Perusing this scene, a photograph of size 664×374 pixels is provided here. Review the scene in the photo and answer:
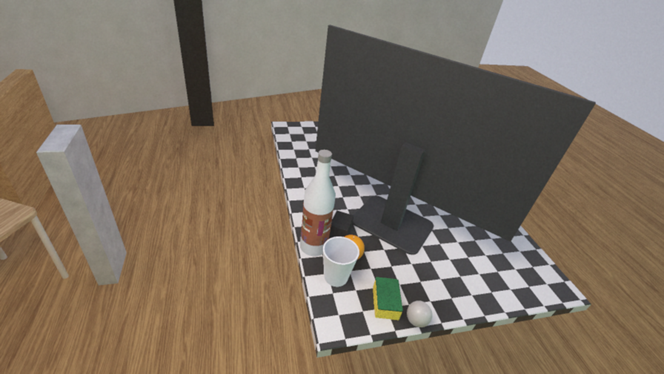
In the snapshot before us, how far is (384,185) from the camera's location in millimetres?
1225

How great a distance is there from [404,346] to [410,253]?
1010 mm

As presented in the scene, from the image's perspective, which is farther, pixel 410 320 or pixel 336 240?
pixel 336 240

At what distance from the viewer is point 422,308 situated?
78.4 centimetres

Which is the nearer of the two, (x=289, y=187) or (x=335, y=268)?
(x=335, y=268)

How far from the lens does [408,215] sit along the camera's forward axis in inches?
43.30

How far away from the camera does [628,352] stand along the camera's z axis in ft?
6.194

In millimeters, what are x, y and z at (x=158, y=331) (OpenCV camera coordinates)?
(-826, 688, 1680)

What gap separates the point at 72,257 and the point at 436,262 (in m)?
1.989

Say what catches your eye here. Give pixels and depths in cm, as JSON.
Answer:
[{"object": "bottle", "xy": [318, 208], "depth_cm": 83.4}, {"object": "cup", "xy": [340, 254], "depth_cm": 89.2}, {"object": "box", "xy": [341, 224], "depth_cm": 96.0}, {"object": "ball", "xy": [419, 314], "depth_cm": 77.8}]

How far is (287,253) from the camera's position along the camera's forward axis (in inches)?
84.65

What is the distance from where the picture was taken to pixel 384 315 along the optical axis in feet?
2.645

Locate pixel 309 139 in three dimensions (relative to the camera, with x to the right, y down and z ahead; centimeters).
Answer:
(-9.1, -18.9, 141.2)

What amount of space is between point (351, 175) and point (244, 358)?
3.379 feet

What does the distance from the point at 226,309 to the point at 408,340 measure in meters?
1.266

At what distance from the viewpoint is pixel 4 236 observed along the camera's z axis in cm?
146.4

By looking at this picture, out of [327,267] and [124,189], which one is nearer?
[327,267]

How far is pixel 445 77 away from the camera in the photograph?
78.2 centimetres
